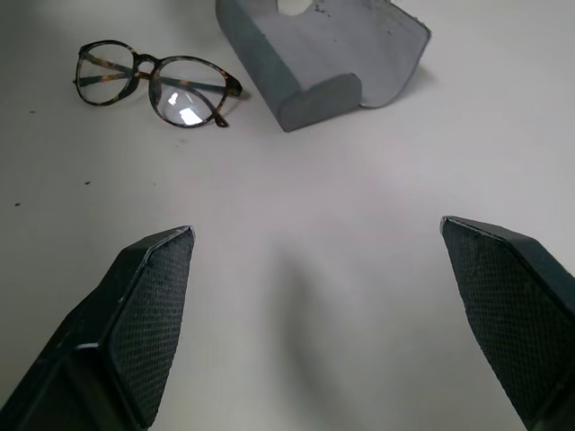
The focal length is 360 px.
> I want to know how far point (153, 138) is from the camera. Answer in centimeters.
roughly 22.7 cm
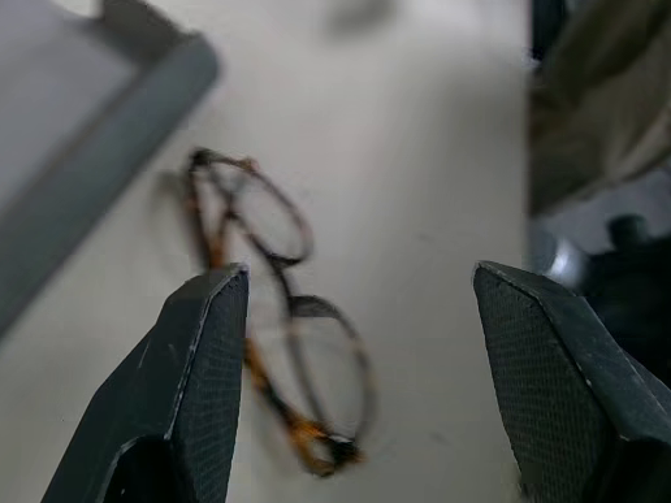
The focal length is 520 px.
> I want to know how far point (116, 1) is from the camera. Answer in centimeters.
roughly 19.8 cm
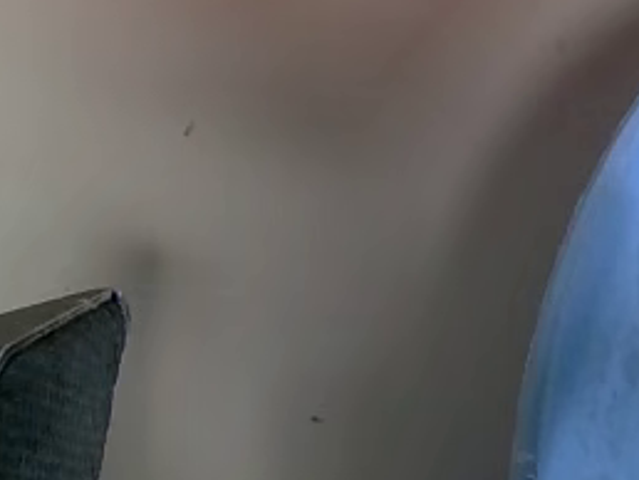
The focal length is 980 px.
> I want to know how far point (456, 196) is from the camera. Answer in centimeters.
roughly 13.2 cm
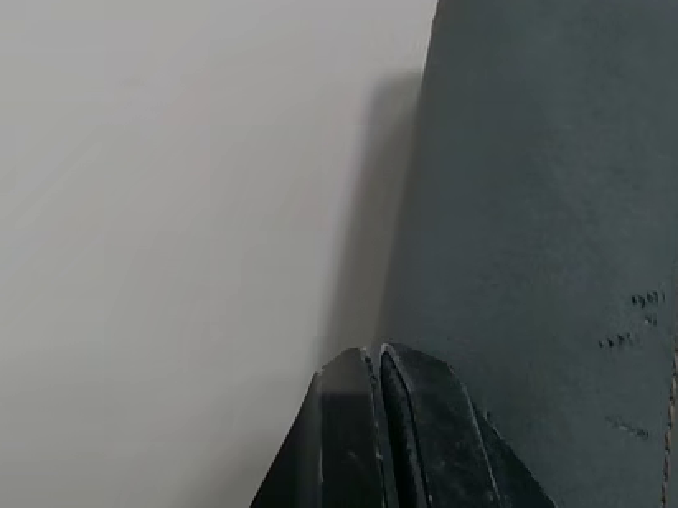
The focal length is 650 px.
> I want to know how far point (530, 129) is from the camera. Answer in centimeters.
roughly 10.7 cm
